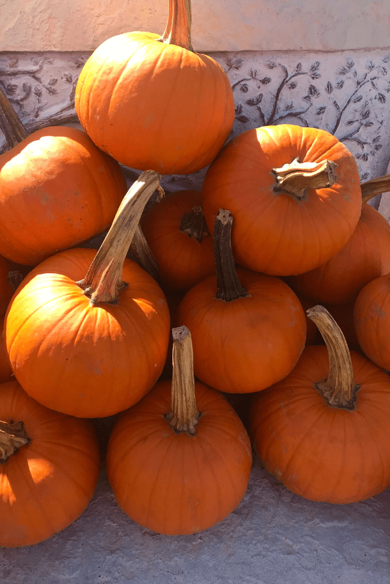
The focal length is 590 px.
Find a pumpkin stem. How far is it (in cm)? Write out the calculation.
Location: (118, 242)
Opposite edges: (92, 303), (149, 170)
Size in the image = sqrt((149 - 92)^2 + (303 - 170)^2) = 145 px
Real size ≈ 17.8 cm
Depth = focal length * real size / size in the image = 590 * 17.8 / 145 = 72.4 cm
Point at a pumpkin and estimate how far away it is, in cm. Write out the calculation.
Location: (90, 322)
Opposite edges: (59, 410), (145, 172)
Size in the image = sqrt((145 - 59)^2 + (410 - 172)^2) = 253 px
Real size ≈ 31.4 cm
Depth = focal length * real size / size in the image = 590 * 31.4 / 253 = 73.2 cm
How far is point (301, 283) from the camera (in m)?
0.961
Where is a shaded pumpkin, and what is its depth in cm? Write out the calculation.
Location: (179, 453)
Opposite edges: (173, 533), (186, 329)
Size in the image = sqrt((186 - 173)^2 + (533 - 329)^2) = 204 px
Real size ≈ 26.1 cm
Depth = focal length * real size / size in the image = 590 * 26.1 / 204 = 75.5 cm
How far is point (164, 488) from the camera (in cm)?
72.7
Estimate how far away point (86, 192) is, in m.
0.798
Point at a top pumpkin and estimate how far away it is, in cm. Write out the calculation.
Location: (285, 196)
Opposite edges: (208, 168), (355, 224)
Size in the image = sqrt((355 - 208)^2 + (224 - 168)^2) = 157 px
Real size ≈ 21.5 cm
Depth = focal length * real size / size in the image = 590 * 21.5 / 157 = 80.8 cm
